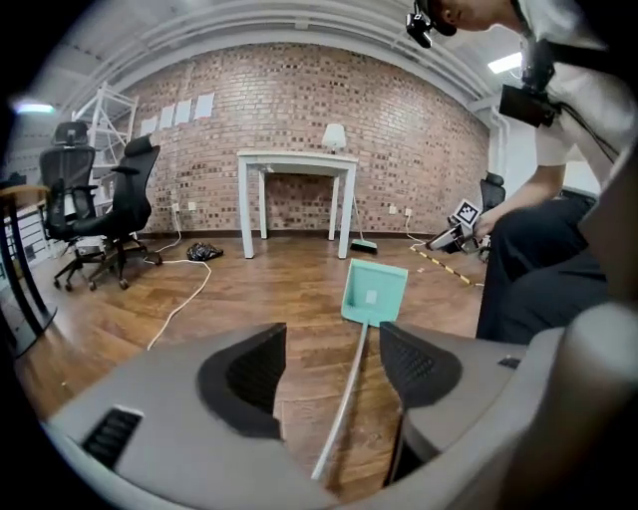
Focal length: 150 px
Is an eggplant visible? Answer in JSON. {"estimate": false}
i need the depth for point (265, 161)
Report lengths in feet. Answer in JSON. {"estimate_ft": 2.7}
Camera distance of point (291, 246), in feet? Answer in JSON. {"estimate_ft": 4.4}
